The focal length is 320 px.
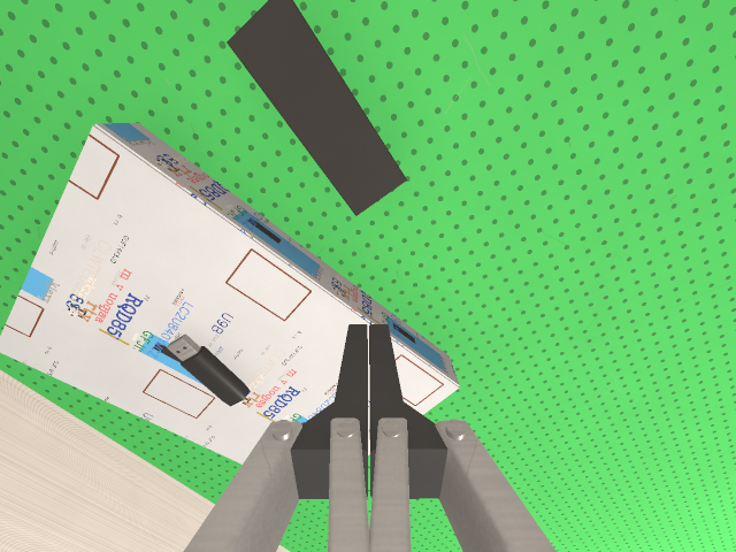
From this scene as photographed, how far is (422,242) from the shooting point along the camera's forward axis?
0.616 ft

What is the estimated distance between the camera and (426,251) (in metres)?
0.19

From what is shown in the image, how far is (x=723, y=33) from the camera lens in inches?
5.67

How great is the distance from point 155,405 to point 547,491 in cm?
34.9

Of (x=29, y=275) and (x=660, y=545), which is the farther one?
(x=660, y=545)

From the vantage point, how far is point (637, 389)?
0.24 m

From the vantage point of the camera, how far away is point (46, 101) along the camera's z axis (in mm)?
153

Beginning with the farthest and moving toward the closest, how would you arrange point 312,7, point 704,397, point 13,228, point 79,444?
1. point 79,444
2. point 704,397
3. point 13,228
4. point 312,7

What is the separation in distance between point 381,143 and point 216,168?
0.09 m

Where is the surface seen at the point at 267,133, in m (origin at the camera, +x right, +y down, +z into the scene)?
(-0.051, -0.072, 0.161)

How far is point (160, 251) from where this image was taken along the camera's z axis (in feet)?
0.52

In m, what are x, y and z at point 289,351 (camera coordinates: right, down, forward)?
(-0.047, 0.045, 0.186)

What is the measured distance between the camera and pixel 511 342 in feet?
0.73

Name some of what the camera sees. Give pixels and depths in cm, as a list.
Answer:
- book (202, 280): 16.5 cm
- plug (209, 370): 17.9 cm
- block (316, 102): 12.7 cm

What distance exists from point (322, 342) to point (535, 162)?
153mm

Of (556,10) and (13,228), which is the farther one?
(13,228)

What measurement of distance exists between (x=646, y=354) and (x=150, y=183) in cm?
32.8

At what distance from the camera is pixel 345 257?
192 mm
